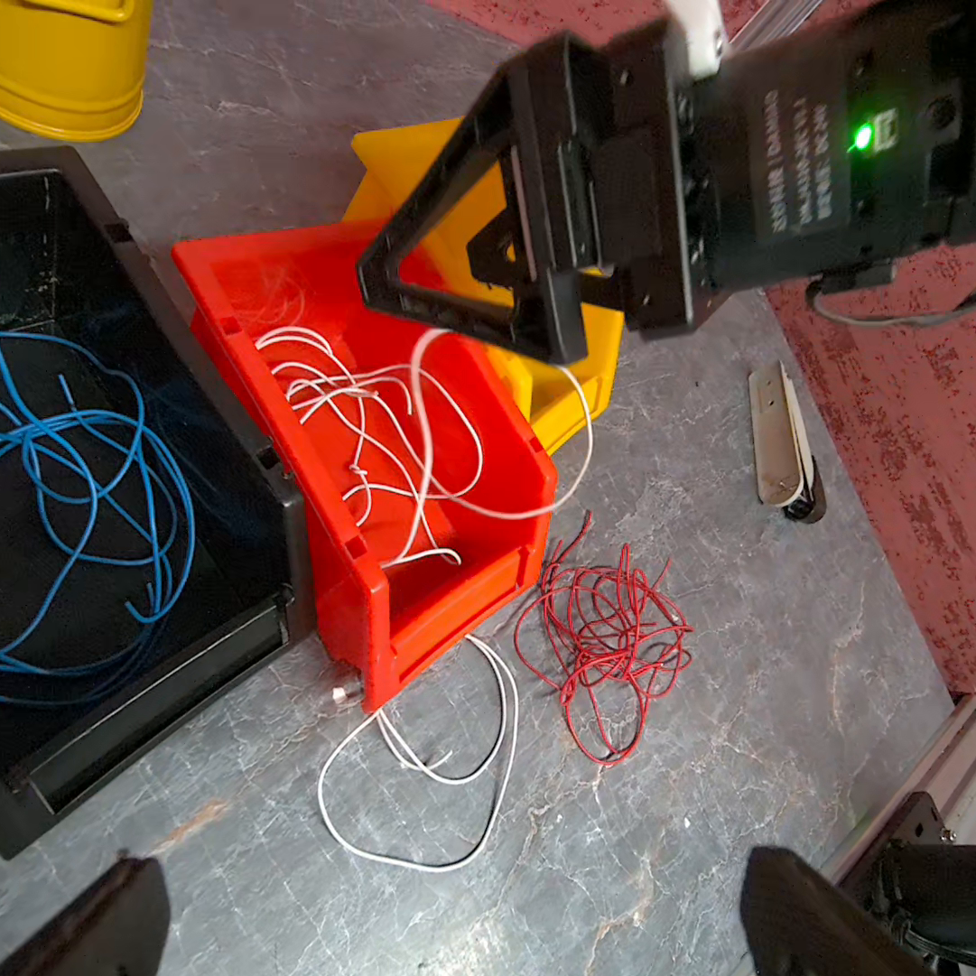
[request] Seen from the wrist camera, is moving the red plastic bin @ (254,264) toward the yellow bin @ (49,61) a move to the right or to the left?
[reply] Left.
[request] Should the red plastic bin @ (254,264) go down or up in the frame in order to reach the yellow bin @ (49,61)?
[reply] Up.
